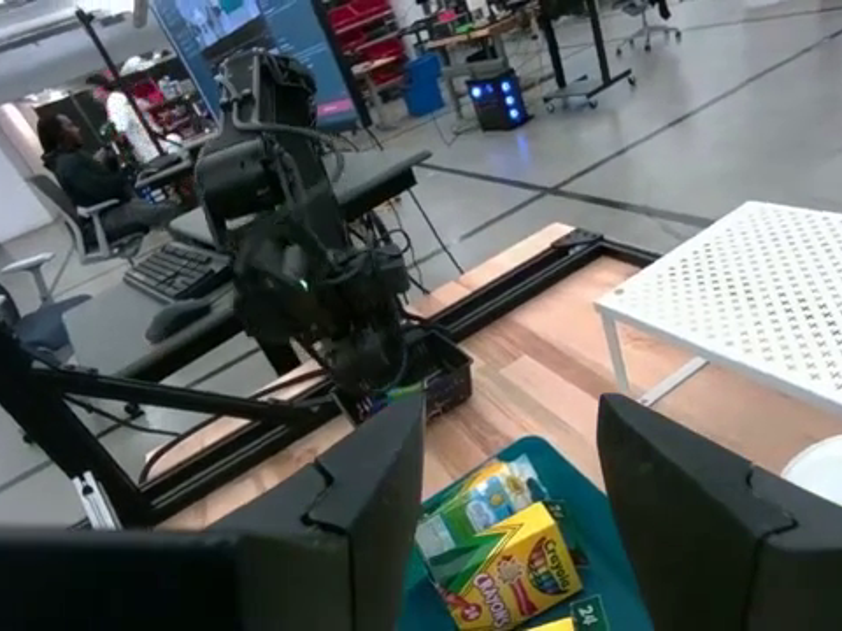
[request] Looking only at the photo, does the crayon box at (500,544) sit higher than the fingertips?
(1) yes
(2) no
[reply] (2) no
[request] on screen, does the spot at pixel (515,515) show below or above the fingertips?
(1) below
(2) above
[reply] (1) below
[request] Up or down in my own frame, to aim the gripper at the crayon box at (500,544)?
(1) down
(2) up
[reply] (1) down
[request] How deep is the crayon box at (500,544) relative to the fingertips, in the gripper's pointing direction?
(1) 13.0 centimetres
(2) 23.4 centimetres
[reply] (2) 23.4 centimetres
